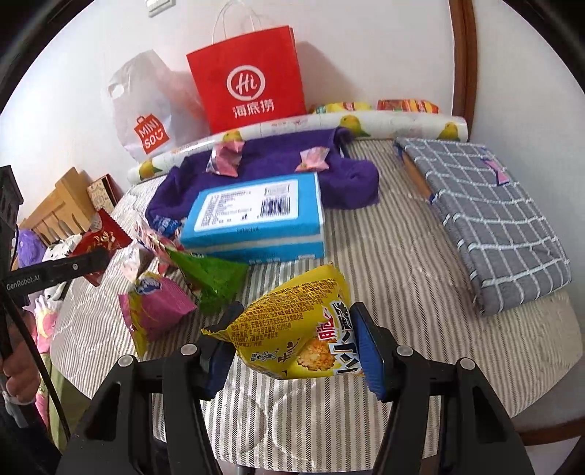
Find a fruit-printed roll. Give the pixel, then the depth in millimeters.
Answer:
[292,126], 407 millimeters

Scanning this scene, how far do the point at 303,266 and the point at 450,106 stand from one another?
2.247ft

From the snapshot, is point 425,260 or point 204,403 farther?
point 425,260

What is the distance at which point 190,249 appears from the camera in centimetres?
23.3

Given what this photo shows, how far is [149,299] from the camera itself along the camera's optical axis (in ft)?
0.583

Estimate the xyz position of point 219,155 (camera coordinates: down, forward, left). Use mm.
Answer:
(-167, 363, 141)

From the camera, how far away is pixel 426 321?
0.592 ft

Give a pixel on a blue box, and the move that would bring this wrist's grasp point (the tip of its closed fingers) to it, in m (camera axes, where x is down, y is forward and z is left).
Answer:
[255,212], offset (-0.074, 0.095, 0.044)

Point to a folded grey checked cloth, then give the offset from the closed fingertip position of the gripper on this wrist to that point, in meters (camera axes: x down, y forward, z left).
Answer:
[486,219], offset (-0.075, 0.084, -0.243)

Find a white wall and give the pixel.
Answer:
(365, 54)

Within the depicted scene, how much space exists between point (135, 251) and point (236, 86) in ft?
1.262

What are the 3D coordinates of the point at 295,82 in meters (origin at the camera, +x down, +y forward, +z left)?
(-0.348, 0.379, 0.004)

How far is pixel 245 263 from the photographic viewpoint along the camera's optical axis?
0.239 m

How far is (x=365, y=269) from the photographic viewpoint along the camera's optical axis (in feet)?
0.754

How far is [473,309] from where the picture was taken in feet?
0.570

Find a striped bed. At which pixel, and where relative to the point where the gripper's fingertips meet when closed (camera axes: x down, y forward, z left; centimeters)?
(384, 255), offset (-2.8, 10.8, -9.5)

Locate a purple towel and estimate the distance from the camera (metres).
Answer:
[277,160], 0.403 metres

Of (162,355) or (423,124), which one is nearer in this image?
(162,355)

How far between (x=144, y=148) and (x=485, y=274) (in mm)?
709

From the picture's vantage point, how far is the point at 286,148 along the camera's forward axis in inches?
16.51

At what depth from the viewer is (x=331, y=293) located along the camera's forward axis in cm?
10.4

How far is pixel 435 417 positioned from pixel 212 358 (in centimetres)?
18.7

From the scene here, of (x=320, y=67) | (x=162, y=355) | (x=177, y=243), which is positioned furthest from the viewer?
(x=320, y=67)
